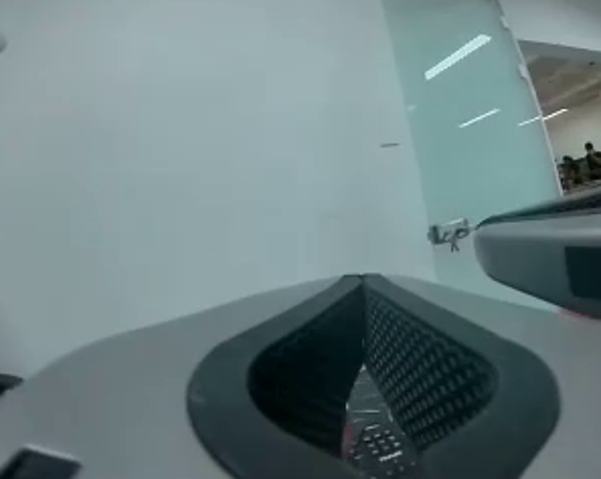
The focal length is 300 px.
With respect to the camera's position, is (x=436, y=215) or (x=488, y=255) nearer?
(x=488, y=255)

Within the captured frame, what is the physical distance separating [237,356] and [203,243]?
1139 millimetres

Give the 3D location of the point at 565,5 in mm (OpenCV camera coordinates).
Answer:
(2239, -1814, 1433)

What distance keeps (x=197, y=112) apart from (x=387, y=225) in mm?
886

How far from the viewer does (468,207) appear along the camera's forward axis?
1.192 m

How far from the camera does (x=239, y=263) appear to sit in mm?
1180

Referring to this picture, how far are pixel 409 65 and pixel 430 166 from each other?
0.492 m

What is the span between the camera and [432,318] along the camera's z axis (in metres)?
0.087

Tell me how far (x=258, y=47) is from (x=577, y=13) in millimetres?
2806

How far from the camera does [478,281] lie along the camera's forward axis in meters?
1.125

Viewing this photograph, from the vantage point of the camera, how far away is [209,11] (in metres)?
1.093

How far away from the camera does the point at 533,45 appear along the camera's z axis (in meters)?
1.478

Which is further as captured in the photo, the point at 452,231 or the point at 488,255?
the point at 452,231

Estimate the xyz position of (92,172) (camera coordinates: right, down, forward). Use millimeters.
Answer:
(-817, -203, 1102)

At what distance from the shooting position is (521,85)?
3.933 ft

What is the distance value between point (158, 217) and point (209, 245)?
0.705 feet

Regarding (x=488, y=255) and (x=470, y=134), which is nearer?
(x=488, y=255)

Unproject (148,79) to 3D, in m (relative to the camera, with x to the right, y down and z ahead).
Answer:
(-0.650, -0.601, 1.098)

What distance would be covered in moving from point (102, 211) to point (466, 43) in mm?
1826

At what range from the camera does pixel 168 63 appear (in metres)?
1.099

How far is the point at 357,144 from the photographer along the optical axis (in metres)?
1.195
